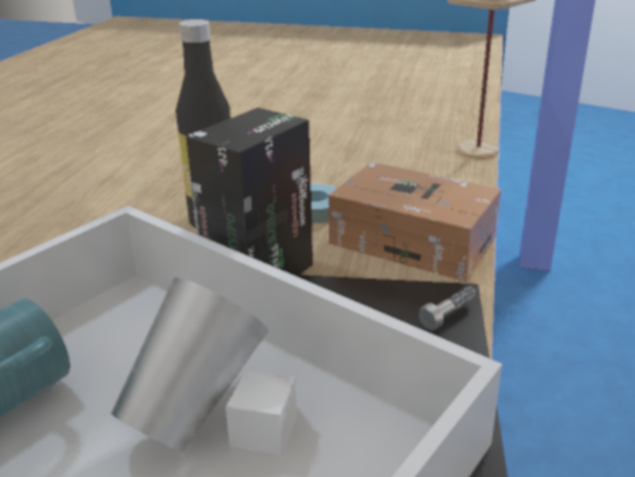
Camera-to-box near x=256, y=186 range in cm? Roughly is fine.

I'd say 59 cm.

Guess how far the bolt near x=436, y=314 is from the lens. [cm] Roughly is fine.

60 cm.

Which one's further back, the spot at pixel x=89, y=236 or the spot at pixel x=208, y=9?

The spot at pixel x=208, y=9 is the farther one.

